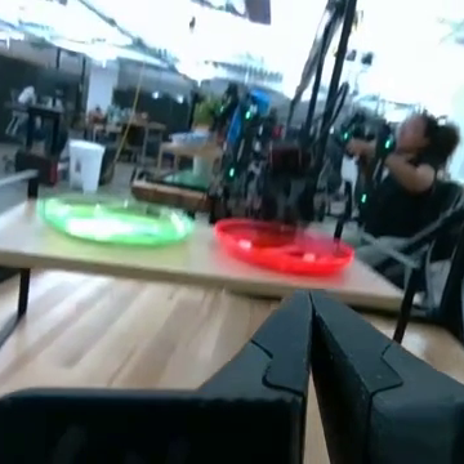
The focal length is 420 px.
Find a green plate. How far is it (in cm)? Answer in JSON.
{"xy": [111, 219], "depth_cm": 45.2}
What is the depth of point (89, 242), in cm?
37.9
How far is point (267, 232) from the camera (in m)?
0.520
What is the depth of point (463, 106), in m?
3.908
